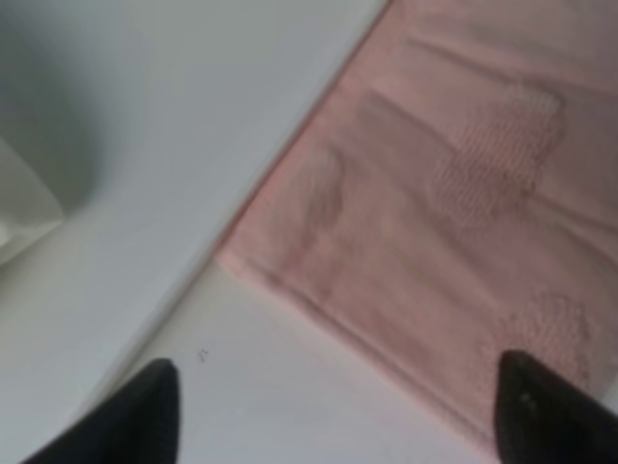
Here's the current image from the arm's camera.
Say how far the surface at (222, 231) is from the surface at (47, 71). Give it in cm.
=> 10.4
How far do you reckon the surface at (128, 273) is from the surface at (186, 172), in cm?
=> 4.4
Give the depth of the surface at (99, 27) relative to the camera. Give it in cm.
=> 24.4
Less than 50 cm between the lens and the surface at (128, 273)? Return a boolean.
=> true
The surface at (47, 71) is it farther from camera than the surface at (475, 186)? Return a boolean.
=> true
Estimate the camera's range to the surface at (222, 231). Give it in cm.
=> 21.8
